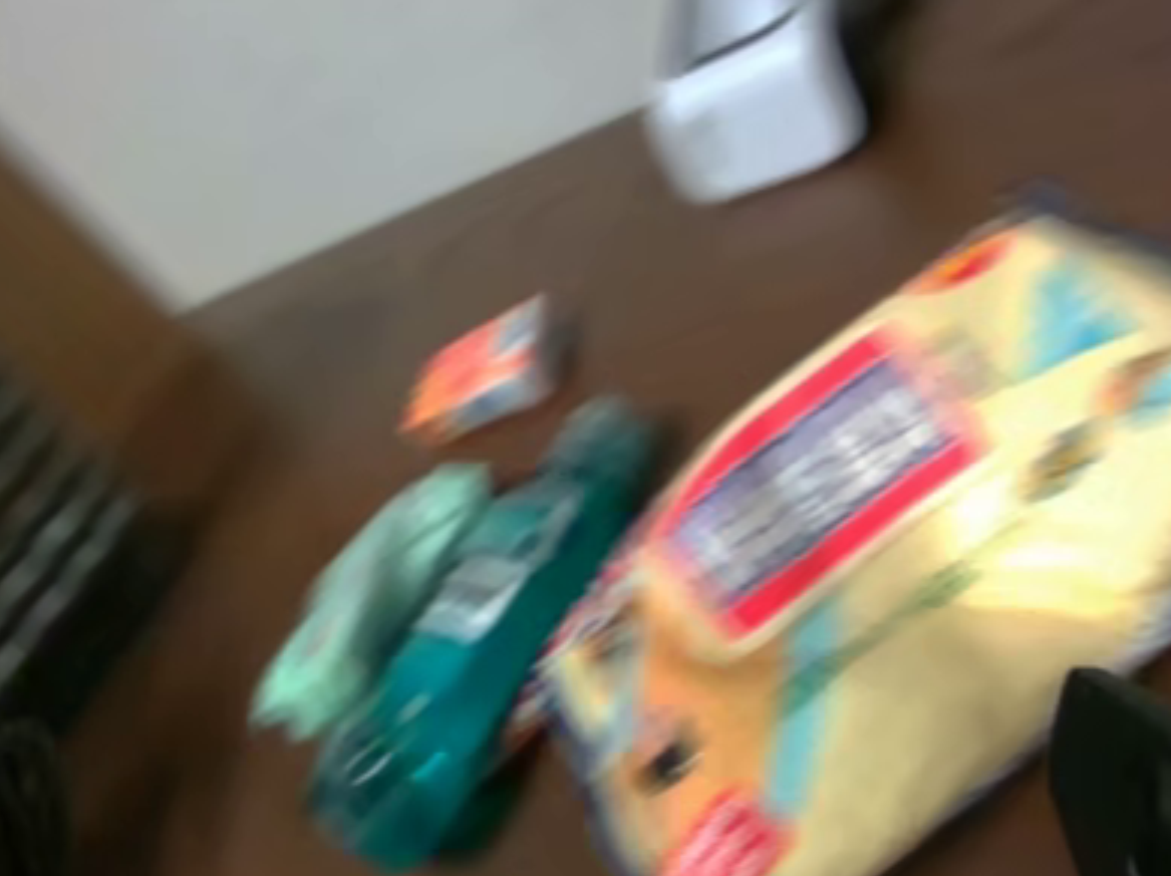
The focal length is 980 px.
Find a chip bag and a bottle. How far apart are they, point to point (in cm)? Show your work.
Chip bag: at (952, 528), depth ≈ 23.7 cm
Bottle: at (410, 754), depth ≈ 29.4 cm
Gap in the image plane ≈ 15.7 cm
Depth gap = 29.4 - 23.7 = 5.7 cm
Distance = √(gap in the image plane² + depth gap²) = √(15.7² + 5.7²) = 16.7 cm
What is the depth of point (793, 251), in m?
0.431
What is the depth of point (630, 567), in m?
0.258
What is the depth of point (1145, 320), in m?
0.212
